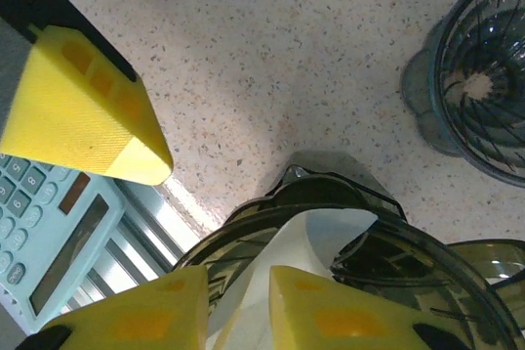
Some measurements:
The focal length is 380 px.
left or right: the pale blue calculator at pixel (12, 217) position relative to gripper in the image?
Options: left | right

left

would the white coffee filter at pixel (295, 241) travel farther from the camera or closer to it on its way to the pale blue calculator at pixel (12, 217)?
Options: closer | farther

farther

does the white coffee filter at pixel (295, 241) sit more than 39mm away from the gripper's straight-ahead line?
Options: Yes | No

No

